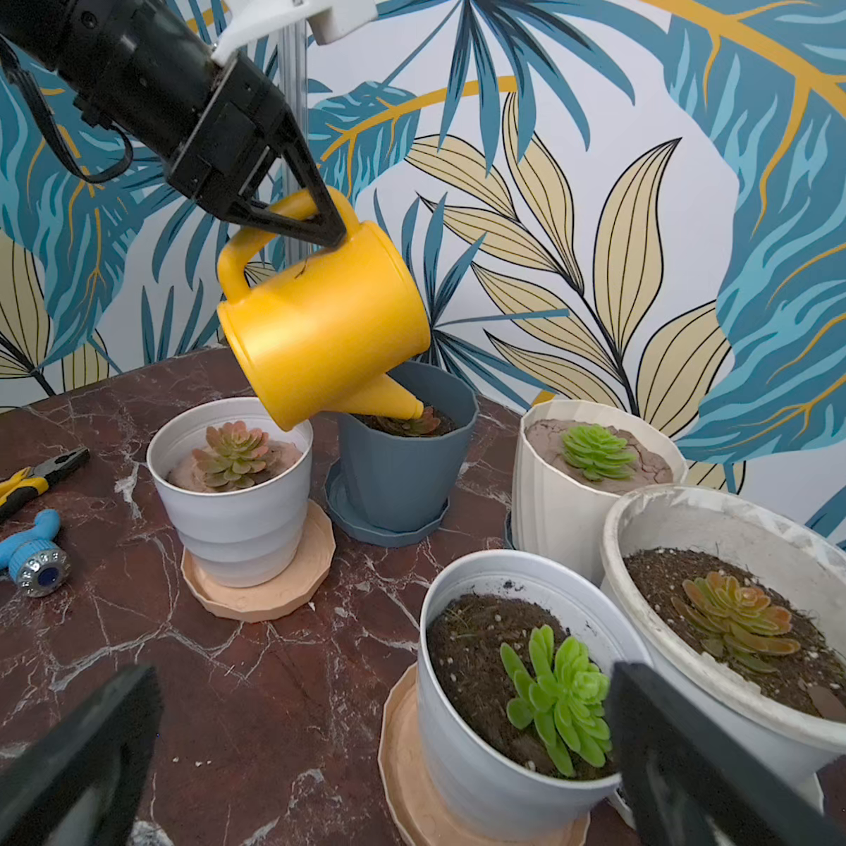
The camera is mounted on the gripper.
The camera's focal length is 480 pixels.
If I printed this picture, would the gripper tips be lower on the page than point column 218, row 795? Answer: no
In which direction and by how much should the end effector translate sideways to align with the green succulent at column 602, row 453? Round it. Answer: right: 7 inches
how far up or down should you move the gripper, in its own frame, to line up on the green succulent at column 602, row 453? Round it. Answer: down: 5 inches
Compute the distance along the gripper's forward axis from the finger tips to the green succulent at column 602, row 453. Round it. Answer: 11 inches
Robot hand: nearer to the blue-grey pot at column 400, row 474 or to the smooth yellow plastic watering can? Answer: the smooth yellow plastic watering can
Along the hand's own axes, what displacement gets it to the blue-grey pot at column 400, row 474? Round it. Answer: right: 1 inch, then down: 6 inches, then forward: 11 inches
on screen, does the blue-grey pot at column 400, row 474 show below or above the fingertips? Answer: above
